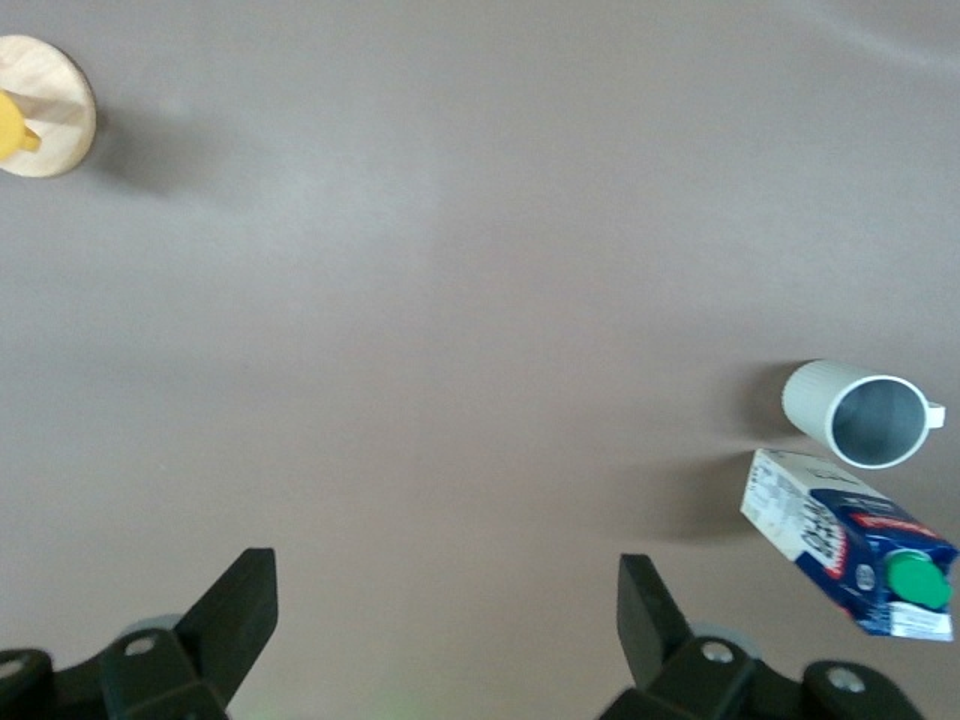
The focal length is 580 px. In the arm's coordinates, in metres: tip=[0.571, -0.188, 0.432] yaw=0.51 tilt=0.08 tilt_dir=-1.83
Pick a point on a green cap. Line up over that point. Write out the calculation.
Green cap: at (915, 578)
Where the gripper would land: (500, 363)
Offset right in the image ≈ 0.297 m
Offset up in the image ≈ -0.126 m
Image right, in the arm's axes = (cos(yaw), sin(yaw)) = (cos(0.51), sin(0.51)) = (0.873, 0.488)
Image up, in the arm's axes = (-sin(yaw), cos(yaw)) = (-0.488, 0.873)
Move = offset right × image right + offset up × image up = 0.297 × (0.873, 0.488) + (-0.126) × (-0.488, 0.873) = (0.321, 0.035) m
Target = tip + move = (0.571, -0.188) + (0.321, 0.035) = (0.892, -0.153) m
Distance to move = √(0.321² + 0.035²) = 0.323 m
Lined up before the move (within 0.02 m)? 0.323 ≥ 0.02, so no
